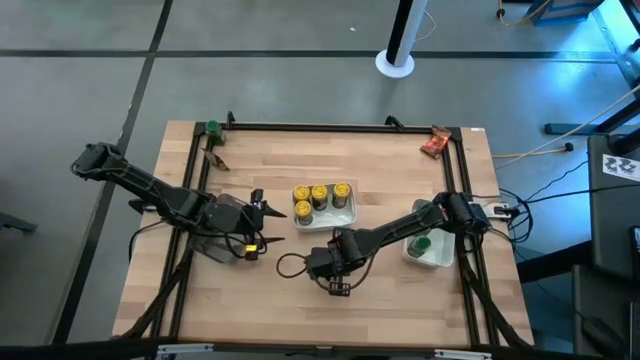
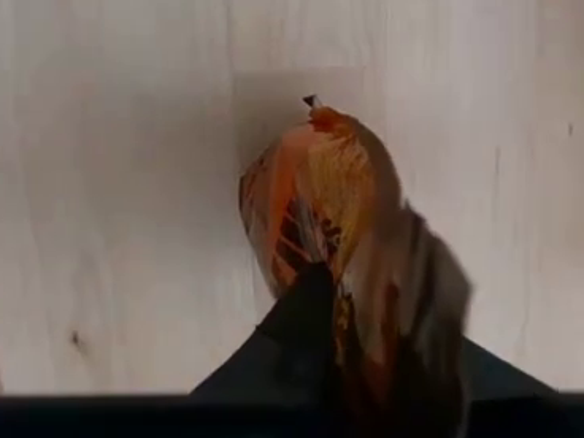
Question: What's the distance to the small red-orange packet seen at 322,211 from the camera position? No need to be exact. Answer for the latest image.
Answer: 11 centimetres.

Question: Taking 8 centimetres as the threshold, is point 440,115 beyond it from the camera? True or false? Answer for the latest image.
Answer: True.

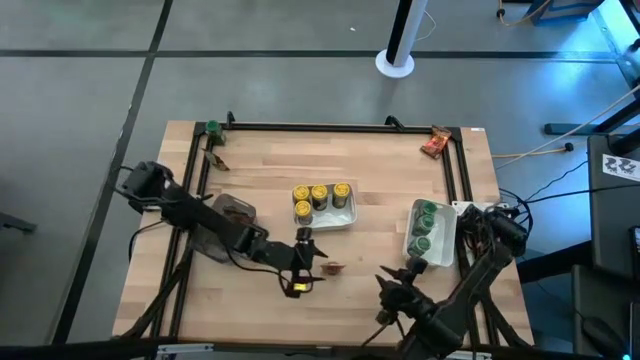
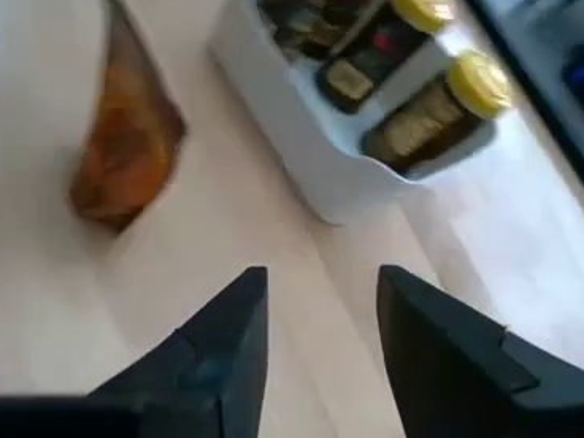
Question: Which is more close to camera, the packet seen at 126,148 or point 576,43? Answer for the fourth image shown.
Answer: The packet seen at 126,148.

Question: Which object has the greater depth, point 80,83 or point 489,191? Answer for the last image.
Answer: Point 489,191.

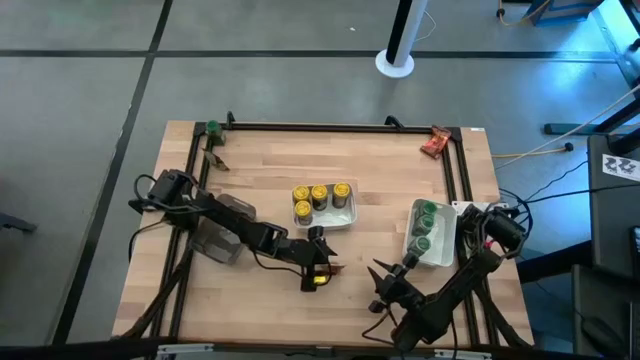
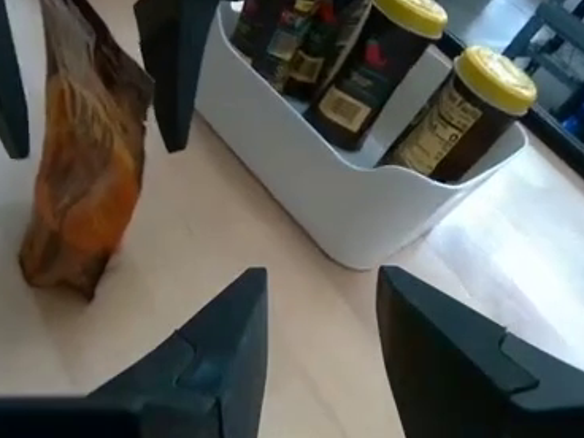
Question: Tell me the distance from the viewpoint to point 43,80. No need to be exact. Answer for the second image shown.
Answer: 16 centimetres.

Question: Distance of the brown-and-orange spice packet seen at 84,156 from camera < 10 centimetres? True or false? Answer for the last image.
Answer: False.

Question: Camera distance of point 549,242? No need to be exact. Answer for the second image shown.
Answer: 18 centimetres.

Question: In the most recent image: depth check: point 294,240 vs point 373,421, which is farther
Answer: Point 294,240.

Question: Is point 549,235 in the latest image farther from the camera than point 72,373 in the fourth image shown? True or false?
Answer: True.

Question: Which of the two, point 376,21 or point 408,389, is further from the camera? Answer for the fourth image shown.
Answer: Point 376,21.

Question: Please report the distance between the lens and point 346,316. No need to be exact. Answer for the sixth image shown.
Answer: 28 centimetres.

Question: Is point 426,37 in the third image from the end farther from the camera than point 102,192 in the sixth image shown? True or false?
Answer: True.

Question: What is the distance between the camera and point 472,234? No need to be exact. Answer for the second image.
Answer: 18 centimetres.

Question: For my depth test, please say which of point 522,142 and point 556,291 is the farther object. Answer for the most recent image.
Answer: Point 556,291.

